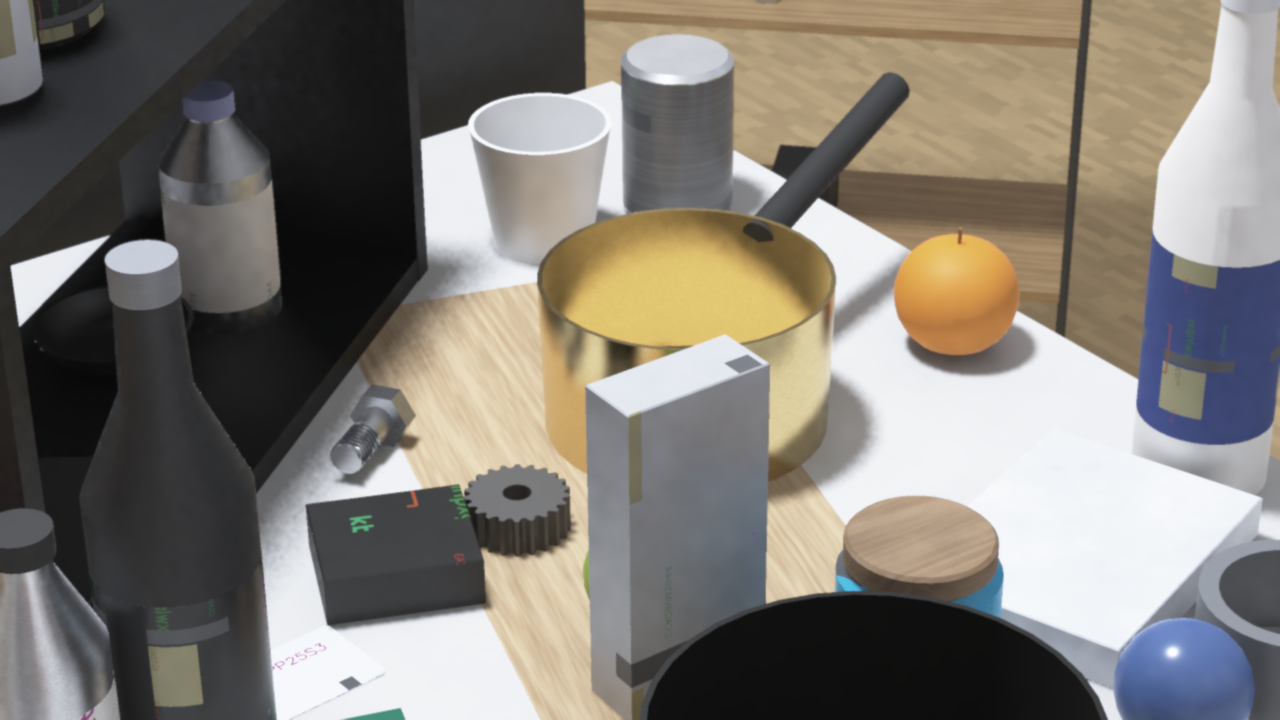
1. Quick one: depth of the cup at [539, 181]?
Approx. 173 cm.
2. Which is farther out, the spot at pixel [79, 585] or the can at [677, 124]?
The can at [677, 124].
3. Please compare the box at [395, 554] and the bottle at [173, 520] and say which is nearer to the camera.
The bottle.
